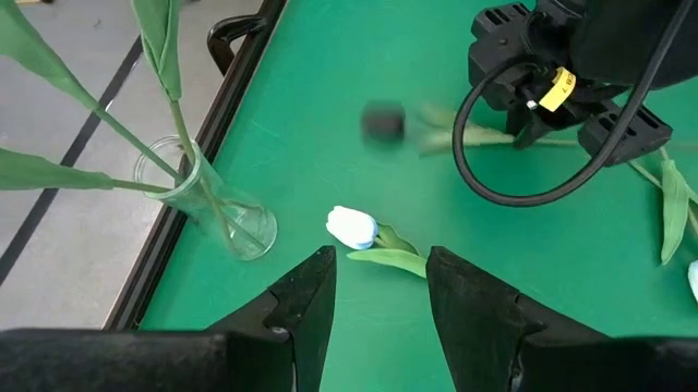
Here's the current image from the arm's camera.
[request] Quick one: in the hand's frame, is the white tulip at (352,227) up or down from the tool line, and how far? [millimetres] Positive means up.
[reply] -80
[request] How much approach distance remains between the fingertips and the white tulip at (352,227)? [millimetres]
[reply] 203
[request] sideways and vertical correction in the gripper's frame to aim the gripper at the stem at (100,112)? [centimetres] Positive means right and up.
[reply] (-16.3, 3.3)
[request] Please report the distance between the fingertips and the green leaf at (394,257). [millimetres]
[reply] 205
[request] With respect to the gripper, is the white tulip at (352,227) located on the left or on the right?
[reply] left
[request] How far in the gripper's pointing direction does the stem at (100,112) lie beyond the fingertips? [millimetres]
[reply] 121
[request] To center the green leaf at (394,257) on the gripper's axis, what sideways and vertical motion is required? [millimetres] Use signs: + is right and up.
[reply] (26, -98)
